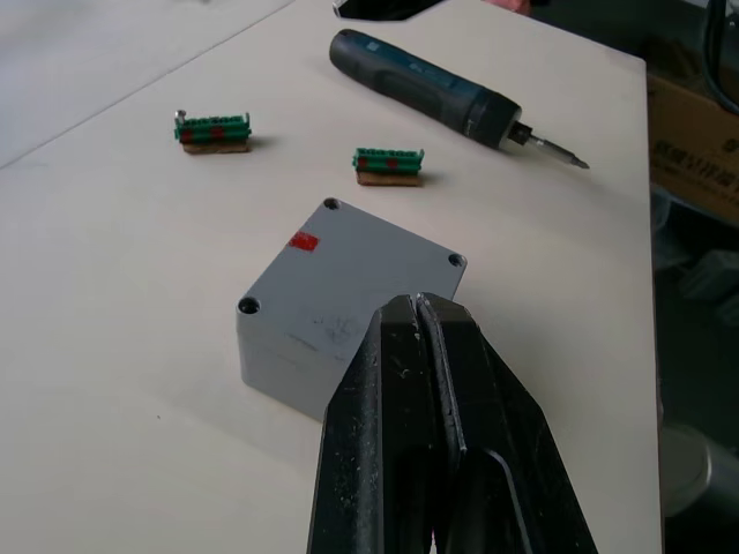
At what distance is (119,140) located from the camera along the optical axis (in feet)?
0.971

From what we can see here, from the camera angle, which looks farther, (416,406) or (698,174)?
(698,174)

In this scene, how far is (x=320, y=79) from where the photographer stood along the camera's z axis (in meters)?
0.391

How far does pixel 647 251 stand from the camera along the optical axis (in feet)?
1.082

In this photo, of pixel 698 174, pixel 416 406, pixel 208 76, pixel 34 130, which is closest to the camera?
pixel 416 406

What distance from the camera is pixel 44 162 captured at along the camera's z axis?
0.893 ft

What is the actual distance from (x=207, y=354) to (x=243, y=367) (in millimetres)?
30

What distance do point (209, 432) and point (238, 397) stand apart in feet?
0.062

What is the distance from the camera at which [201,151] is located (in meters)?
0.300

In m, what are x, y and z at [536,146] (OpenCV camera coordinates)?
(0.132, -0.104, 0.362)

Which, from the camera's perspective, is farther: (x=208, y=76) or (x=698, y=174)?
(x=698, y=174)

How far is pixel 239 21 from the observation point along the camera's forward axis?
1.407 ft

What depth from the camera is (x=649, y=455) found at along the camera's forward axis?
0.228m

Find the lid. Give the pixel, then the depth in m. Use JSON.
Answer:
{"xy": [346, 271], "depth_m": 0.188}

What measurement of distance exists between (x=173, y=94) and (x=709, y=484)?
48.9 centimetres

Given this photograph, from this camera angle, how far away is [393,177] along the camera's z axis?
31.8cm

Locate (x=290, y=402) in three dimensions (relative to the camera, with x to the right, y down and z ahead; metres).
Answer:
(-0.035, 0.056, 0.200)

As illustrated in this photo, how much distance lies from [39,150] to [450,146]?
0.283m
